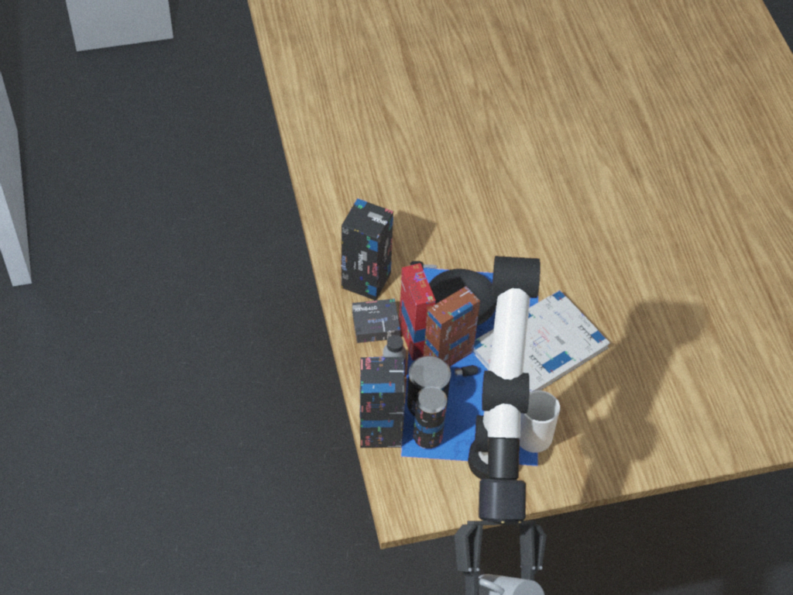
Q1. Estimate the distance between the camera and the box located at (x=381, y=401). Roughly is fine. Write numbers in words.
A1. Two hundred thirty-two centimetres.

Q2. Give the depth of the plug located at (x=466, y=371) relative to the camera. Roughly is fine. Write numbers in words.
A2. Two hundred fifty-two centimetres.

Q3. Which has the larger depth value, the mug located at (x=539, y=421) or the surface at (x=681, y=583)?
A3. The surface at (x=681, y=583).

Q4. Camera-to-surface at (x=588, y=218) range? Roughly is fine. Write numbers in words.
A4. Two hundred seventy-seven centimetres.

